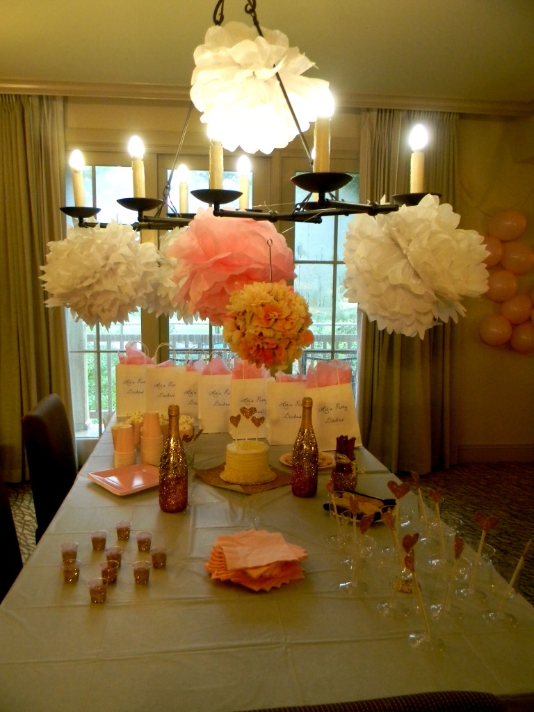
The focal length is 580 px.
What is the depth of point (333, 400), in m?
2.397
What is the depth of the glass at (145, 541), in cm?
149.8
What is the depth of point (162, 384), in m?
2.891
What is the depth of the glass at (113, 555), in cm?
137.5
